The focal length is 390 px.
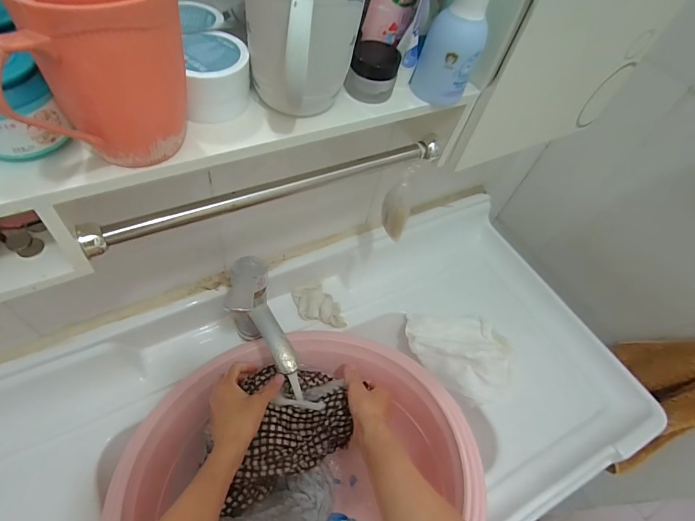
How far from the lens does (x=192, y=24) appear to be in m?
0.31

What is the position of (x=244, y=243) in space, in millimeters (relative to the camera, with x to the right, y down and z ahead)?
(-150, -24, 554)

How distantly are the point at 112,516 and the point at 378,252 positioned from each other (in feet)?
1.69

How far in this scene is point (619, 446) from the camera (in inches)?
23.66

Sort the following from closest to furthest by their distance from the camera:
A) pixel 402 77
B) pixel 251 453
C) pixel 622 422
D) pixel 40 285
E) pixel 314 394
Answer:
pixel 40 285 → pixel 402 77 → pixel 251 453 → pixel 314 394 → pixel 622 422

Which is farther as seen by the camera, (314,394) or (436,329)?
(436,329)

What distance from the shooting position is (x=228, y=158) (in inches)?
11.87

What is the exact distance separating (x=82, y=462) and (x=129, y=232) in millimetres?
379

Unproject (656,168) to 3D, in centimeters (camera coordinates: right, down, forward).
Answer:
(48.3, -14.6, 66.8)

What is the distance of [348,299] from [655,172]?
529 millimetres

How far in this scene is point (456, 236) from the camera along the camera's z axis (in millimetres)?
762

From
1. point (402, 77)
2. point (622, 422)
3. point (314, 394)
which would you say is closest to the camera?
point (402, 77)

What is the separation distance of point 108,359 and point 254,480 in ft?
0.86

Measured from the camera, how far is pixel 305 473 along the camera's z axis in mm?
534

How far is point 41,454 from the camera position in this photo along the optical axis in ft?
1.59

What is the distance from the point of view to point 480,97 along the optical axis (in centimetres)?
40.5

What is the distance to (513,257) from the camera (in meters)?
0.76

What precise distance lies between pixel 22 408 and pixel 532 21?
0.78 m

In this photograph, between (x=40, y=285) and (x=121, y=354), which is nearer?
(x=40, y=285)

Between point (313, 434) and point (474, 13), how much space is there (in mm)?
496

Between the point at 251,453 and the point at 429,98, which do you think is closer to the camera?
the point at 429,98

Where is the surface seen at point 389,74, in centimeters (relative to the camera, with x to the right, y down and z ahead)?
(3.5, -16.1, 34.7)

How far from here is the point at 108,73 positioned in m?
0.20
